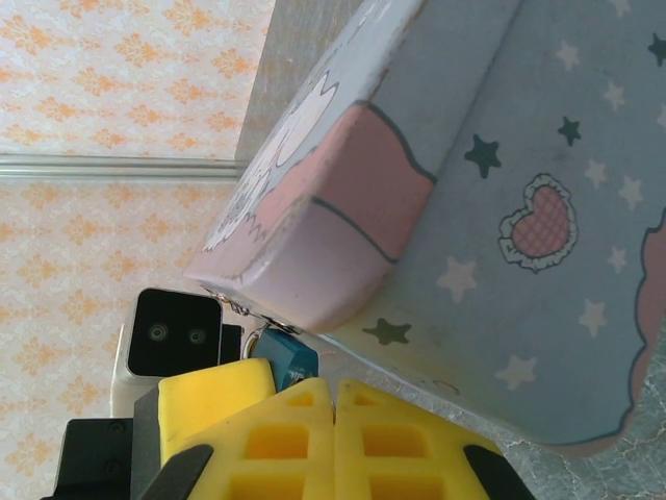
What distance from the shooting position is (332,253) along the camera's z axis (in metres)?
0.062

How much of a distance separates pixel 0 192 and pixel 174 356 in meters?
0.746

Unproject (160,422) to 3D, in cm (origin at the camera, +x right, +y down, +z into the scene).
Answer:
(-5.0, 5.0, 11.5)

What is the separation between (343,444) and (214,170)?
0.832 meters

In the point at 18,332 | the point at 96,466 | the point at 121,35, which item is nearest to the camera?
the point at 96,466

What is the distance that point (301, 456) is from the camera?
73 millimetres

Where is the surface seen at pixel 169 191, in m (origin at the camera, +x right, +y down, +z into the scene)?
(-0.337, -0.111, 0.811)

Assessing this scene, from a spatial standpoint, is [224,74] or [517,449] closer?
[517,449]

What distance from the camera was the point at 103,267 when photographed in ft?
2.373

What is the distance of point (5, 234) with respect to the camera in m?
0.687

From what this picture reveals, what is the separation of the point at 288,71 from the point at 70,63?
12.78 inches

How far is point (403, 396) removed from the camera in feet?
0.889

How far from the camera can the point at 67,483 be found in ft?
0.453

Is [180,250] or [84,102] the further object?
[180,250]

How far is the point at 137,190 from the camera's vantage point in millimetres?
790

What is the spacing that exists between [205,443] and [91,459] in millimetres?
114

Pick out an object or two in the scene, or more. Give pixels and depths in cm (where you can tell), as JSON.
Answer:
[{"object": "padlock", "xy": [286, 359], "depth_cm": 11.3}, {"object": "tin box", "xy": [520, 208]}]

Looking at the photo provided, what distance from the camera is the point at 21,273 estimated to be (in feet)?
2.218
